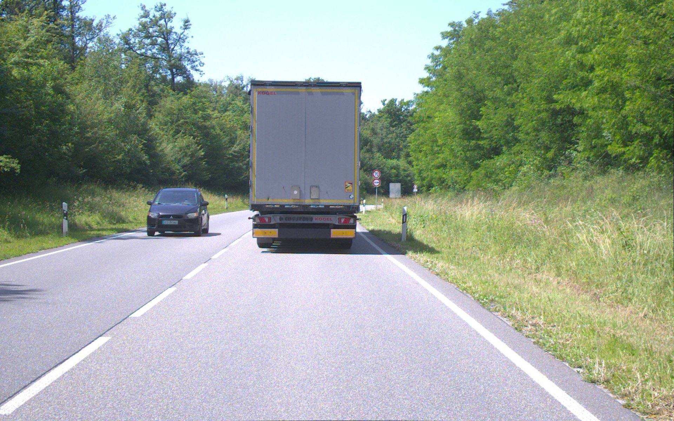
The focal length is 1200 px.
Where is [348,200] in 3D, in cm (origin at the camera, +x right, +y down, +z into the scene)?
(30, -13, 2709)

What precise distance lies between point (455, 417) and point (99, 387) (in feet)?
9.02

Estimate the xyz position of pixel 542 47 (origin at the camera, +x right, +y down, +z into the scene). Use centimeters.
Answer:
(839, -635, 4855)

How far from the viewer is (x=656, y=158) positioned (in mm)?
32426

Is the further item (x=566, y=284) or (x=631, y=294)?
(x=566, y=284)

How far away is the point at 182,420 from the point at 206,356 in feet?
9.94

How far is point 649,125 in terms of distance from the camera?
31.3 meters

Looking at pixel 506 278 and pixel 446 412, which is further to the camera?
pixel 506 278

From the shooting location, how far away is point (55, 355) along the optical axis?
1068 centimetres

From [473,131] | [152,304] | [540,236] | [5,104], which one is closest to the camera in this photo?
[152,304]

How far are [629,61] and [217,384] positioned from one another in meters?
25.3

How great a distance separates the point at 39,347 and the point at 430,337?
386 cm

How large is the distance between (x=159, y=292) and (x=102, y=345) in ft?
19.1

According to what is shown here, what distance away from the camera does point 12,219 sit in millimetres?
41039

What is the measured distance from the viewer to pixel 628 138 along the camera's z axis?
34055 millimetres

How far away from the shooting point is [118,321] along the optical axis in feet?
43.9

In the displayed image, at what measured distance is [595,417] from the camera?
8.06 meters

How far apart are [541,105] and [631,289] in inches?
1194

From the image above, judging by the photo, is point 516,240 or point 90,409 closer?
point 90,409

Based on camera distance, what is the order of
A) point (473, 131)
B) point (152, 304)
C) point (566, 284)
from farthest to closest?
1. point (473, 131)
2. point (566, 284)
3. point (152, 304)

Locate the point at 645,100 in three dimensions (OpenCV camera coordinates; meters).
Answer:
(7.47, -2.53, 28.96)

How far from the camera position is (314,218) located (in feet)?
89.8

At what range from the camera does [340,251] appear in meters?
28.6
